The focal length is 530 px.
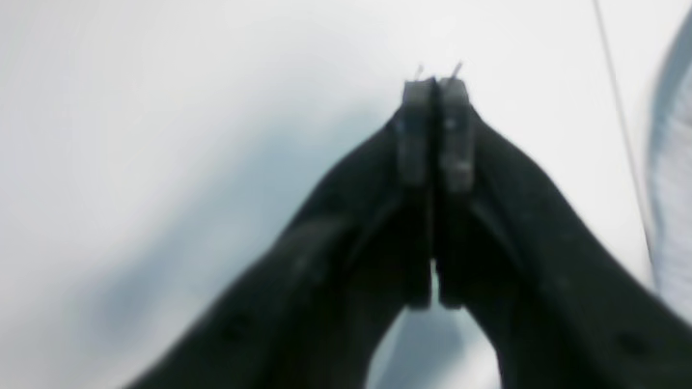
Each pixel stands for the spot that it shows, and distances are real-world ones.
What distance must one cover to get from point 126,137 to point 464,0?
0.447 ft

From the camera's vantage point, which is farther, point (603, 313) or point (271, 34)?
point (271, 34)

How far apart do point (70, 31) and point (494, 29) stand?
161 millimetres

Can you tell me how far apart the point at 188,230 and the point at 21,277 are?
0.194ft

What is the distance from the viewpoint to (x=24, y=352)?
20.6 centimetres

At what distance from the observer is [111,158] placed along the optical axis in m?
0.21

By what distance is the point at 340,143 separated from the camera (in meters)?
0.20

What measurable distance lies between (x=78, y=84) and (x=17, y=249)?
6.2 centimetres

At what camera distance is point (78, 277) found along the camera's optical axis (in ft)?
0.67

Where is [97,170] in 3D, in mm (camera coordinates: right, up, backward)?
(-87, 9, -207)

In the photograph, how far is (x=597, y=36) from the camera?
18.9 cm

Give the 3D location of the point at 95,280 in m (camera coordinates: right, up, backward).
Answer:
(-0.085, -0.029, -0.204)

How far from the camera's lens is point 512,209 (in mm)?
77

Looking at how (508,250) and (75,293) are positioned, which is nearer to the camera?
(508,250)

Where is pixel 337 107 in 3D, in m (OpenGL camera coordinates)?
(-0.002, 0.033, -0.200)

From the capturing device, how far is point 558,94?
7.48 inches

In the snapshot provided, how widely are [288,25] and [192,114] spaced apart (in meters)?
0.05

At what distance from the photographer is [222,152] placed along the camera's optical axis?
0.20m

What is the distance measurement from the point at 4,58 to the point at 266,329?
0.664 feet

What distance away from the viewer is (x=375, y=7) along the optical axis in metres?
0.20

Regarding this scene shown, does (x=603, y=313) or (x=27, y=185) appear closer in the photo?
(x=603, y=313)
